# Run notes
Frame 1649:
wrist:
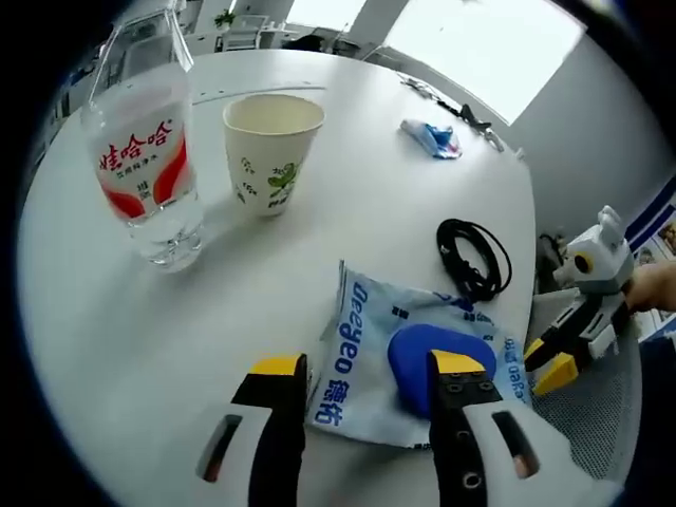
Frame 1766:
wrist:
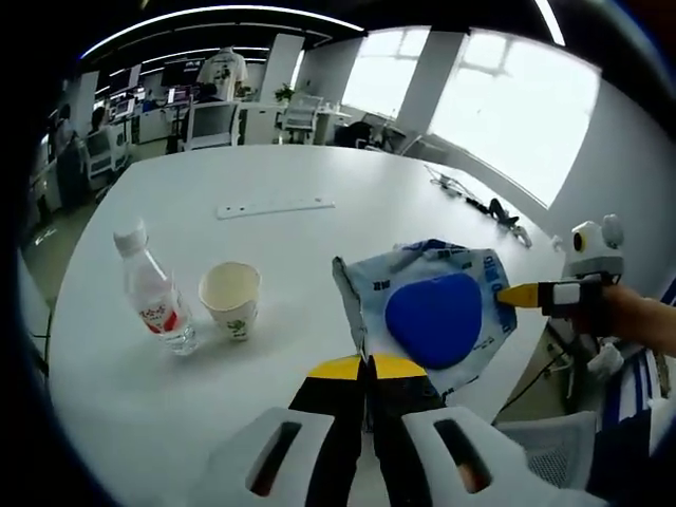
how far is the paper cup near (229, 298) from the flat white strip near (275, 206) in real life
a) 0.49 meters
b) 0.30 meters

b

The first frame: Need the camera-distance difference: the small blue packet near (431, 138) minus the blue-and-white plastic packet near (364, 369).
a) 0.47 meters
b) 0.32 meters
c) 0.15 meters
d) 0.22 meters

d

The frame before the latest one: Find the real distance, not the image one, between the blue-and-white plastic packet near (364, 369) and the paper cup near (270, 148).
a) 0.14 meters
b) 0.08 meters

a

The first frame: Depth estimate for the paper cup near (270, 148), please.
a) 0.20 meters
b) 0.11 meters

b

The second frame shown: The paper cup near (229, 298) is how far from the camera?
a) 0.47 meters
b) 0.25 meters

b

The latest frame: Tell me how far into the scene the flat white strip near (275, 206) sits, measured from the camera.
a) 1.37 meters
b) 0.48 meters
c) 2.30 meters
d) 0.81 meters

b

